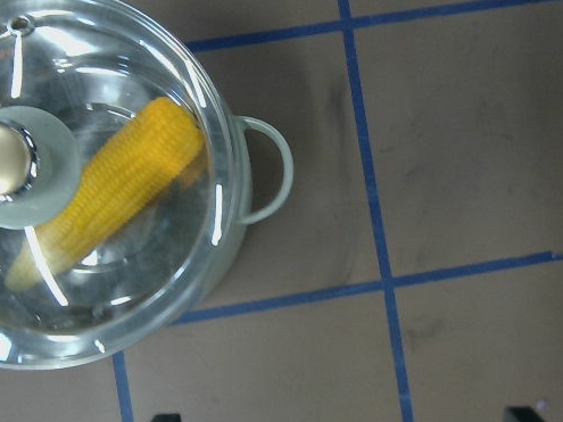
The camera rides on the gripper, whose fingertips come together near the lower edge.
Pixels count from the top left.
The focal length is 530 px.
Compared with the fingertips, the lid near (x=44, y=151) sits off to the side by 0.149 m left.
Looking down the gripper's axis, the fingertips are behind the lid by 0.131 m.
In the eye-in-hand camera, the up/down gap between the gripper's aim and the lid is 0.087 m up.
